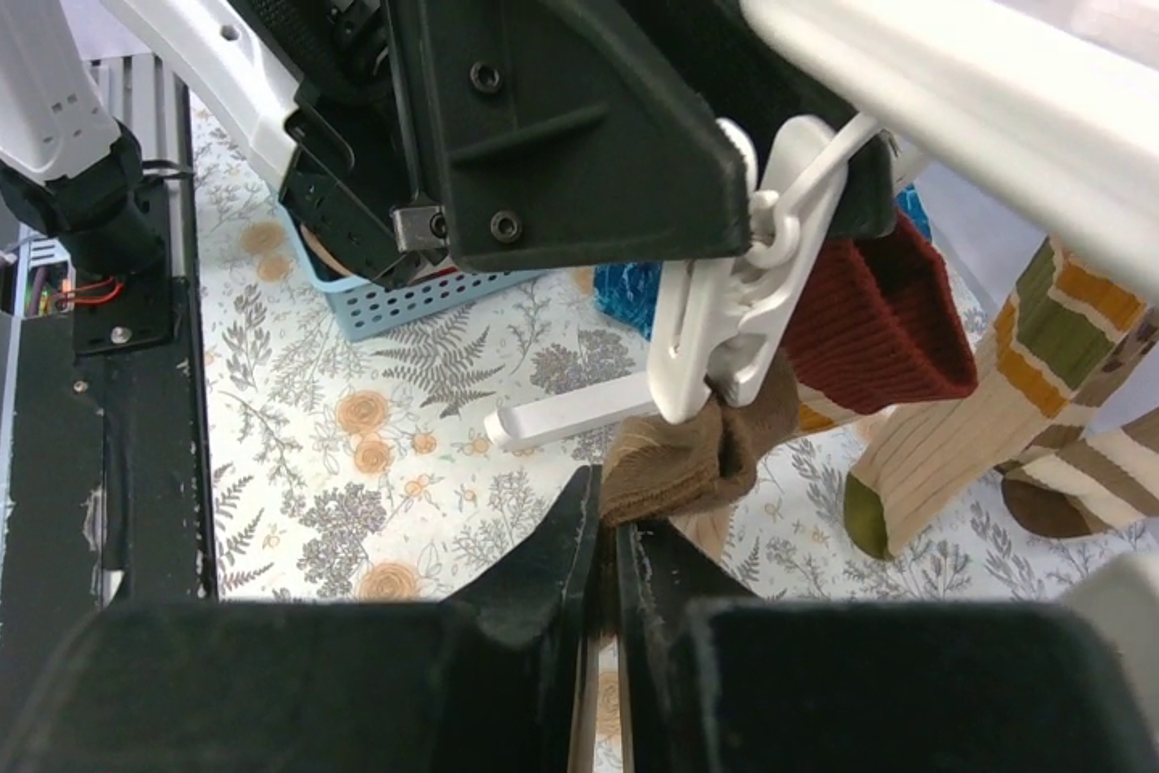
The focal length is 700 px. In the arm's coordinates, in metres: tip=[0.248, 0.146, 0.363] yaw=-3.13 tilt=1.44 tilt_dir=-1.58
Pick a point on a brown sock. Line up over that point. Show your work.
Brown sock: pixel (680, 467)
Spot straight below the gripper: (609, 480)
Error right in the image ≈ 0.009 m
Error up in the image ≈ -0.011 m
Image right, in the arm's axes = (cos(yaw), sin(yaw)) = (cos(-3.13), sin(-3.13)) = (-1.000, -0.012)
Image up, in the arm's axes = (-sin(yaw), cos(yaw)) = (0.012, -1.000)
Move = error right × image right + error up × image up = 0.009 × (-1.000, -0.012) + (-0.011) × (0.012, -1.000) = (-0.009, 0.011) m
Goal = tip + move = (0.248, 0.146) + (-0.009, 0.011) = (0.239, 0.157) m
Distance to move = √((-0.009)² + 0.011²) = 0.014 m
Lined up already (within 0.02 m)? 0.014 < 0.02, so yes
